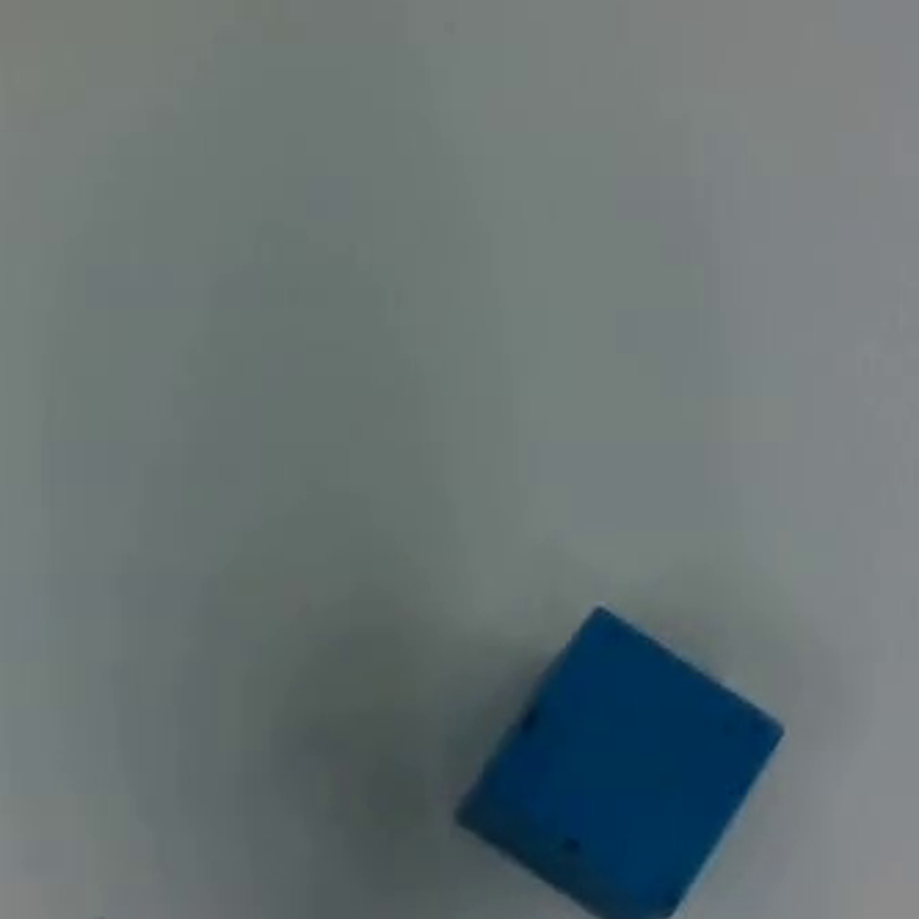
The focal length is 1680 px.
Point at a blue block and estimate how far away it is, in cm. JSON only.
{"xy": [616, 765], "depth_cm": 35.5}
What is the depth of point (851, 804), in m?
0.41
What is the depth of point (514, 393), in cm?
43.1
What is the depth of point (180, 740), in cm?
40.6
